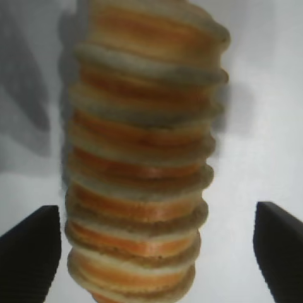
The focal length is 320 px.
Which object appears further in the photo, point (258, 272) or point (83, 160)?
point (258, 272)

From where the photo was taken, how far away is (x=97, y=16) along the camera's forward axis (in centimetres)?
9.7

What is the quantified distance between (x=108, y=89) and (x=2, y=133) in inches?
2.39

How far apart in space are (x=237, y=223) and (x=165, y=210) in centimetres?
6.1

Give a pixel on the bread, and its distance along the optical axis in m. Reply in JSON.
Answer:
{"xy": [143, 158], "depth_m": 0.097}

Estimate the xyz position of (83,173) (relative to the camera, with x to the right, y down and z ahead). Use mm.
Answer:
(-21, 7, 101)

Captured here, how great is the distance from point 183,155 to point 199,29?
38mm

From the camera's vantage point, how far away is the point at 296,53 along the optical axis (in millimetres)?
126

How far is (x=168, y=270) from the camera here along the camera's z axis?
10.6cm

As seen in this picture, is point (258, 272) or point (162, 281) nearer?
point (162, 281)

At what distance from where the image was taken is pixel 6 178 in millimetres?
139

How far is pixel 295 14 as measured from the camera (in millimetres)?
122

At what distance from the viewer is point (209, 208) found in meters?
0.15

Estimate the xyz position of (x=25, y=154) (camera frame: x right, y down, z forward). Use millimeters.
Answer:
(-52, 1, 136)

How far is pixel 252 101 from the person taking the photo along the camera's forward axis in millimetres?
132

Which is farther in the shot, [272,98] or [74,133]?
[272,98]

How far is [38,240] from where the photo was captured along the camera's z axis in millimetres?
101
